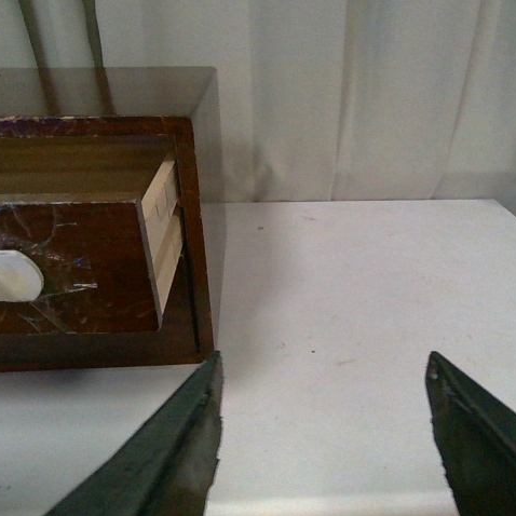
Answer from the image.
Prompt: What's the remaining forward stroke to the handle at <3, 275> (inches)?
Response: 4.0 in

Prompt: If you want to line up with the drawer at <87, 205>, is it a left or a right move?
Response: left

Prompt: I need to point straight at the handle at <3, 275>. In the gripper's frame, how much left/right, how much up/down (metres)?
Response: left 0.145 m / down 0.040 m

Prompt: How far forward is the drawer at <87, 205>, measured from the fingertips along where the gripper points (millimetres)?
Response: 108 mm

